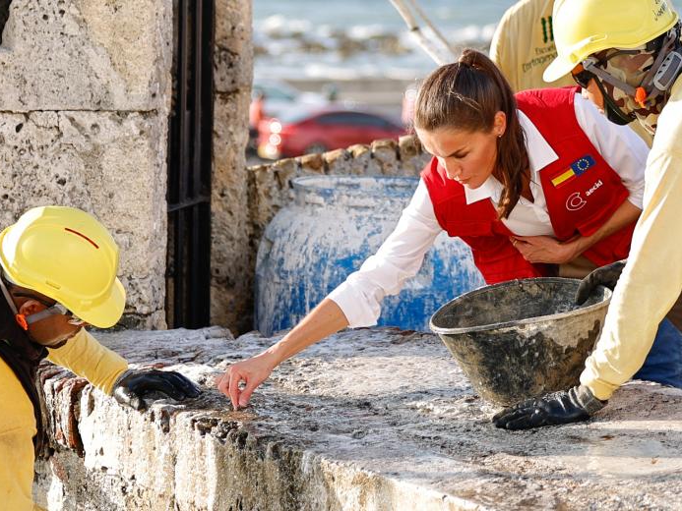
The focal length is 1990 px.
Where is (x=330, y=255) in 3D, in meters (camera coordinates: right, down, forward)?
(-0.04, 0.00, 7.99)

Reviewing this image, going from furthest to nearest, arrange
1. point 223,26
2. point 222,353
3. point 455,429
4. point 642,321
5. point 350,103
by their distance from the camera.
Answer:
point 350,103, point 223,26, point 222,353, point 455,429, point 642,321

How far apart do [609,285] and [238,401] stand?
1087 millimetres

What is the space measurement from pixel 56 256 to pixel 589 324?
1384 mm

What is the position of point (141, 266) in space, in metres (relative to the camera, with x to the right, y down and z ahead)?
(-0.73, 0.04, 7.29)

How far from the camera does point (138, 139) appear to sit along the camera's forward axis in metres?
7.14

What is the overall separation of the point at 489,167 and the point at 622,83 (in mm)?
826

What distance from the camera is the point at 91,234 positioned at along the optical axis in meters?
5.10

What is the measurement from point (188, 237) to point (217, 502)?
11.3 ft

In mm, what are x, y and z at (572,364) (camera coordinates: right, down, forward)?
(611, 287, 5252)

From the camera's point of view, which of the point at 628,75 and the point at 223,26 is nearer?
the point at 628,75

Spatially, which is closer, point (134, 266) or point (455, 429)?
point (455, 429)

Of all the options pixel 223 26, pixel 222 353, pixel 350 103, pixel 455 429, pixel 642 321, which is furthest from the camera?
pixel 350 103

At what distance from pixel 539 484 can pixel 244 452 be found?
3.20ft

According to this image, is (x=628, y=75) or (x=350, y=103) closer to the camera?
(x=628, y=75)

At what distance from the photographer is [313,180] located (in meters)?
8.68

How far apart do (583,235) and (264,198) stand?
344cm

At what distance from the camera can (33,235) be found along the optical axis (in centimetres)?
498

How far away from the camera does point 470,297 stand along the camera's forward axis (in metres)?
5.74

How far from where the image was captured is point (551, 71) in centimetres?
495

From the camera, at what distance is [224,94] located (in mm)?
8810

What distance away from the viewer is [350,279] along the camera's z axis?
570cm

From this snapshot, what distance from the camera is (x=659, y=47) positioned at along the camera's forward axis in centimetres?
478
